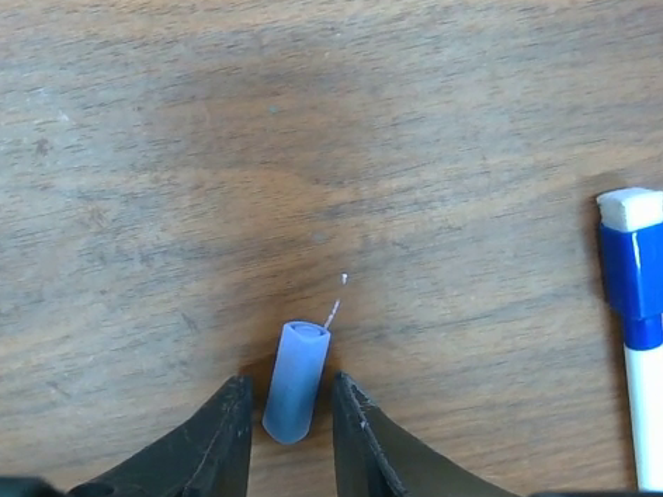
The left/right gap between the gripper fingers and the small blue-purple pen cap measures 0.4 cm right.
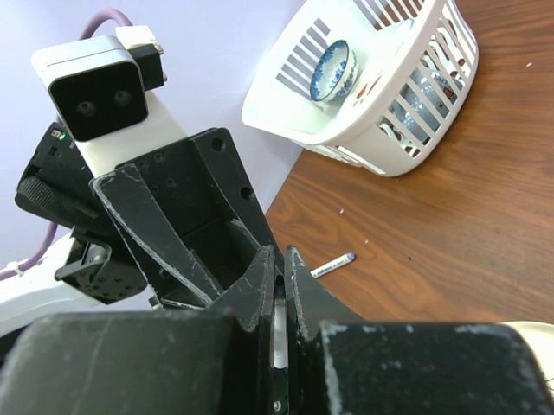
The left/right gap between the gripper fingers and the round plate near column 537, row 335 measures 23.0 cm right.
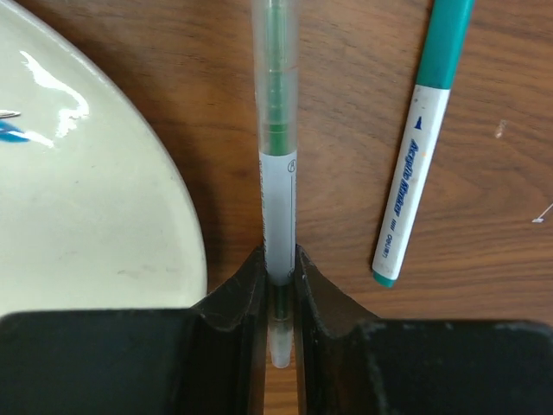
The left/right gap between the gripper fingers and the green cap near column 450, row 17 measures 5.7 cm right.
